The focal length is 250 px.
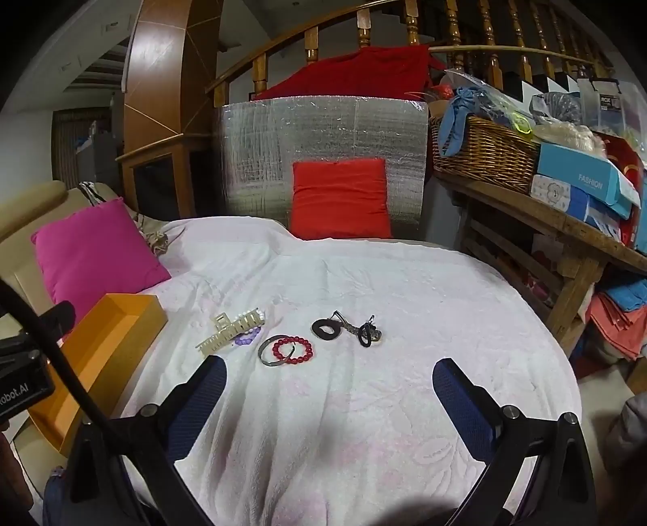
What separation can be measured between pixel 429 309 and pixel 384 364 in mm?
195

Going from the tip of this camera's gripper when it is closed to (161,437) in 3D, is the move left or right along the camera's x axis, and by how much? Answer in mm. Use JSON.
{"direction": "left", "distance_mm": 53}

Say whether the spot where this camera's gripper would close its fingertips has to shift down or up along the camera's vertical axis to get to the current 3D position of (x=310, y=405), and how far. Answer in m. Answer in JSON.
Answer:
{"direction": "down", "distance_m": 0.116}

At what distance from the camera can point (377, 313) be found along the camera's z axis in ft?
1.53

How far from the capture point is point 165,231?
2.296 feet

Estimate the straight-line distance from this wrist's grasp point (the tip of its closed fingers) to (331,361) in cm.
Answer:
24.3

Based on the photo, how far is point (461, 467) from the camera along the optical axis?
19.6 centimetres

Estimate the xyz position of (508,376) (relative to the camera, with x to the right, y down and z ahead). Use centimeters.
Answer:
(29.9, 15.2, 30.9)

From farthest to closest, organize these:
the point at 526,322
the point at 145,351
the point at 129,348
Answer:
the point at 526,322, the point at 145,351, the point at 129,348

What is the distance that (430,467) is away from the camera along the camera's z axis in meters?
0.20

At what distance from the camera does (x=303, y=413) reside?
10.94 inches

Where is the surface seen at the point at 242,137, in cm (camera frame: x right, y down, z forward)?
(-38.8, -66.9, 93.9)

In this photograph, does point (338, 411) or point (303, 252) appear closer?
point (338, 411)

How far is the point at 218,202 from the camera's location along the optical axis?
1.08 meters

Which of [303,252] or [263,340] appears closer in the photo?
[263,340]

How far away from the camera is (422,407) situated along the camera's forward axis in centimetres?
28.1

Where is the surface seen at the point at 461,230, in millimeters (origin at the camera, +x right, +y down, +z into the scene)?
(664, -267, 1089)

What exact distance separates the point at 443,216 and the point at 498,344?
0.87m

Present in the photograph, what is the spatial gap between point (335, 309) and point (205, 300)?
0.28m

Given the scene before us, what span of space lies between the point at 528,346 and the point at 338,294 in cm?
42.7

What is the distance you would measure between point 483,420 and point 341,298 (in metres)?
0.46

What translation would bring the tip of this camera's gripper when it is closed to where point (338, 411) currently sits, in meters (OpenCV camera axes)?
(0.013, 0.122, 0.152)

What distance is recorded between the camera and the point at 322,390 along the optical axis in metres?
0.31

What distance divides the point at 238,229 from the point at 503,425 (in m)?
0.84

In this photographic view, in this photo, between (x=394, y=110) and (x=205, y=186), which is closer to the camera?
(x=394, y=110)

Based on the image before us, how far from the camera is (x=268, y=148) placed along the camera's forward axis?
0.96 metres

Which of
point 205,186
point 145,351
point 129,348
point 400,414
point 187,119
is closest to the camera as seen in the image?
point 400,414
